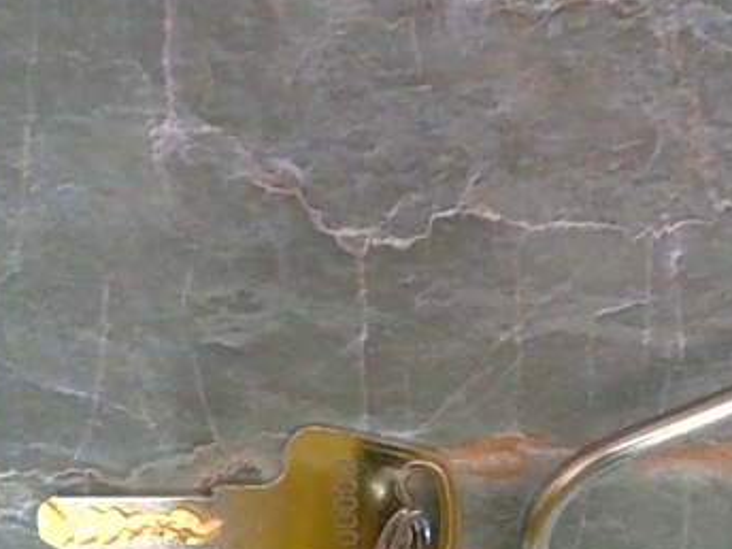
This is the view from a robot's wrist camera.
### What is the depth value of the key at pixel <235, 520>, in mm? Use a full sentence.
The range from the camera to the key at pixel <235, 520> is 106 mm.

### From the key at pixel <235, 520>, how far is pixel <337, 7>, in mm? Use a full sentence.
From the key at pixel <235, 520> to pixel <337, 7> it is 64 mm.

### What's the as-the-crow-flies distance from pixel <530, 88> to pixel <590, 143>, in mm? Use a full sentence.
From pixel <530, 88> to pixel <590, 143> it is 10 mm.

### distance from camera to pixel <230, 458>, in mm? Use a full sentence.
Relative to the camera, pixel <230, 458> sits at a depth of 106 mm.

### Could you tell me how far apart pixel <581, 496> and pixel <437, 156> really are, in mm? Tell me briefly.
Straight-line distance, pixel <581, 496> to pixel <437, 156>: 47 mm.

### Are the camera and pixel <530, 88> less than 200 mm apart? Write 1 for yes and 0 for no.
1

